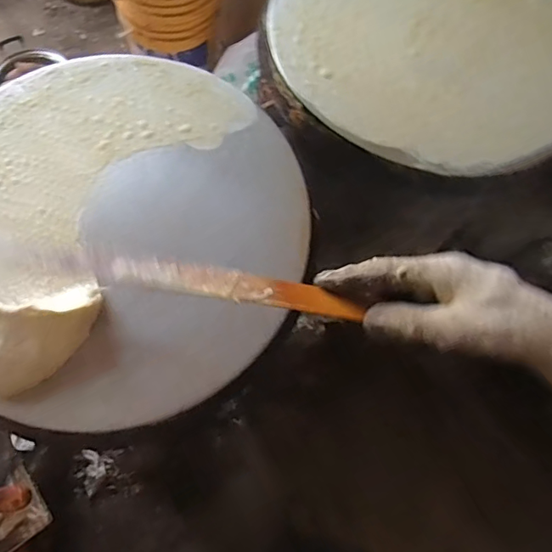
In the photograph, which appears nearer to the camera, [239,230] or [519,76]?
[239,230]

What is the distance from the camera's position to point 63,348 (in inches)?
15.94

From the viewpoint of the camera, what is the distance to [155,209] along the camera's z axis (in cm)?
45.6

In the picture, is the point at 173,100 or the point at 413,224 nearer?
the point at 173,100

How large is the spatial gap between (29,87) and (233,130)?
0.752 feet

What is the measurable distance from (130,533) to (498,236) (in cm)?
99.6

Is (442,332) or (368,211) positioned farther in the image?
(368,211)

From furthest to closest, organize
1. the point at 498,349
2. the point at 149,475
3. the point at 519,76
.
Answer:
the point at 149,475 → the point at 519,76 → the point at 498,349

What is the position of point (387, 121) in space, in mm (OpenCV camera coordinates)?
(120, -171, 547)

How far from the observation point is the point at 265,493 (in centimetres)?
117.3

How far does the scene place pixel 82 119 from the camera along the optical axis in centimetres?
48.5

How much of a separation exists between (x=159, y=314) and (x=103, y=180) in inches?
5.76

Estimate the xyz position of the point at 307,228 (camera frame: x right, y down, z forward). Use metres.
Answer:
(0.028, -0.048, 0.477)

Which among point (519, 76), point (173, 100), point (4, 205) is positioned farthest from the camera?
point (519, 76)

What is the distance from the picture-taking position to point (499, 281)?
1.142 feet

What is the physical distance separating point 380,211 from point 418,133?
0.132 meters

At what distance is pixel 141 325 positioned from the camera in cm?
42.9

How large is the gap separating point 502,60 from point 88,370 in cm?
55.7

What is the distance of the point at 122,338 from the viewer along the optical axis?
1.400 ft

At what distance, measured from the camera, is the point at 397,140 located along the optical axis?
1.774 feet

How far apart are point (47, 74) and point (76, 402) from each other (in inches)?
13.90

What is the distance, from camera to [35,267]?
1.412 ft

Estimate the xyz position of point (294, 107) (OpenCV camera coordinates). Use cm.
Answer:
(1.9, -19.2, 55.0)
